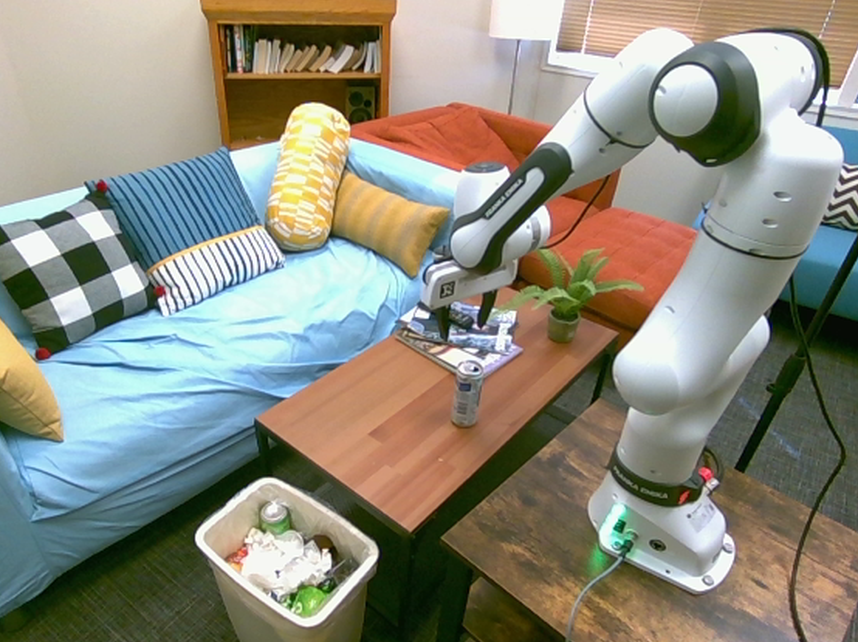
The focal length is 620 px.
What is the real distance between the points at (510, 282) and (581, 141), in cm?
42.7
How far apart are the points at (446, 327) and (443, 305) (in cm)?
6.4
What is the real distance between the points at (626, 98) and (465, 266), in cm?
32.8
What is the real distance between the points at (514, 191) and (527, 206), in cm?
2.8
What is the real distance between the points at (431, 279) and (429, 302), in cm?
4.4
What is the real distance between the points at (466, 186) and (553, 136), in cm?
21.8
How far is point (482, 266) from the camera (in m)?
0.942
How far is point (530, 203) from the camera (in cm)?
84.4
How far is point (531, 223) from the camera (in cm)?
97.1
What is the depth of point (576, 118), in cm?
78.7
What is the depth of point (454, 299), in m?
1.144
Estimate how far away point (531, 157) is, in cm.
82.3
